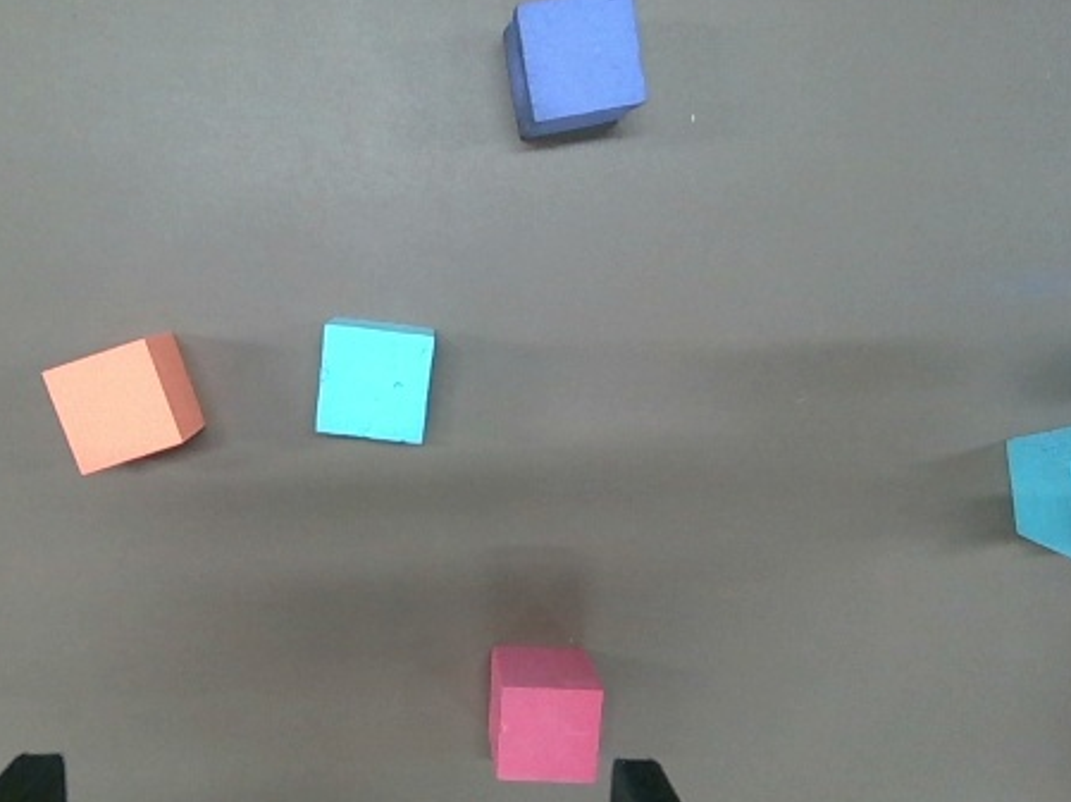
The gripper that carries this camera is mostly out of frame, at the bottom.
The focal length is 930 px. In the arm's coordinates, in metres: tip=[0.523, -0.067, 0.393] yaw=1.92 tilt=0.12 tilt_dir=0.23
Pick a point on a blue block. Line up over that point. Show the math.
Blue block: at (375, 366)
Spot straight below the gripper: (390, 417)
Error right in the image ≈ -0.007 m
Error up in the image ≈ 0.027 m
Image right, in the arm's axes = (cos(yaw), sin(yaw)) = (cos(1.92), sin(1.92)) = (-0.342, 0.940)
Image up, in the arm's axes = (-sin(yaw), cos(yaw)) = (-0.940, -0.342)
Move = error right · image right + error up · image up = -0.007 · (-0.342, 0.940) + 0.027 · (-0.940, -0.342) = (-0.023, -0.016) m
Goal = tip + move = (0.523, -0.067) + (-0.023, -0.016) = (0.500, -0.083) m
Length of the move = √((-0.023)² + (-0.016)²) = 0.028 m
Lined up before moving (within 0.02 m)? 0.028 ≥ 0.02, so no
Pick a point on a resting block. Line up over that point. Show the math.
Resting block: at (545, 688)
Spot straight below the gripper: (390, 417)
Error right in the image ≈ 0.085 m
Error up in the image ≈ -0.159 m
Image right, in the arm's axes = (cos(yaw), sin(yaw)) = (cos(1.92), sin(1.92)) = (-0.342, 0.940)
Image up, in the arm's axes = (-sin(yaw), cos(yaw)) = (-0.940, -0.342)
Move = error right · image right + error up · image up = 0.085 · (-0.342, 0.940) + (-0.159) · (-0.940, -0.342) = (0.120, 0.134) m
Goal = tip + move = (0.523, -0.067) + (0.120, 0.134) = (0.643, 0.067) m
Length of the move = √(0.120² + 0.134²) = 0.180 m
Lined up before moving (within 0.02 m)? 0.180 ≥ 0.02, so no
